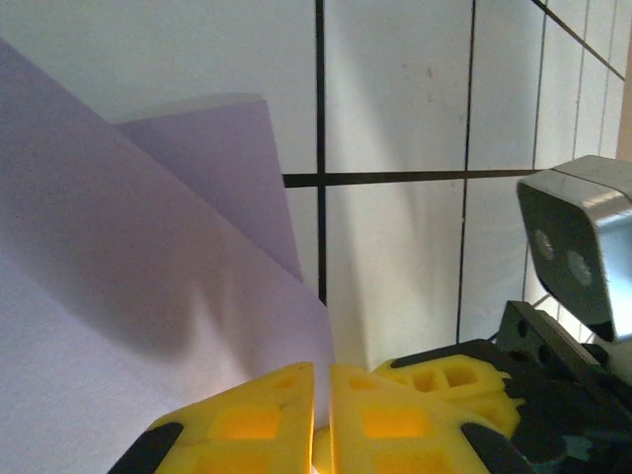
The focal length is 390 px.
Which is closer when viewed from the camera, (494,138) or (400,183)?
(400,183)

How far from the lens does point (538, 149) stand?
26.1cm

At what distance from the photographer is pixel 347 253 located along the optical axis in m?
0.134

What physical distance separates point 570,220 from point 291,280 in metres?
0.078

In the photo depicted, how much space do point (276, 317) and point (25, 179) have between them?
7.0 cm

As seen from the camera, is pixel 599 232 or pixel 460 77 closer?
pixel 599 232

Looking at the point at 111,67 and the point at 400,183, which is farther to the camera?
the point at 400,183

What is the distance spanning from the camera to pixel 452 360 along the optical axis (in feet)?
0.453

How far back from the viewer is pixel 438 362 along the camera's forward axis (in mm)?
139

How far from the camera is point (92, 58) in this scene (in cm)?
7.5

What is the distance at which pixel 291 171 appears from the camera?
4.44 inches

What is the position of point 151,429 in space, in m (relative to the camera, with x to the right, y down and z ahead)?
(-0.027, 0.031, 0.063)

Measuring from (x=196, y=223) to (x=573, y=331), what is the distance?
43.3 cm

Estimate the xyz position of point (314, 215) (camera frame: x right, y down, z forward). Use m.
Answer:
(0.000, -0.007, 0.121)

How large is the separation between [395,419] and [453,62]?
0.154 m

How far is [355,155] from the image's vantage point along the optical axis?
131 millimetres

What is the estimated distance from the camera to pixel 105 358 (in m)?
0.083
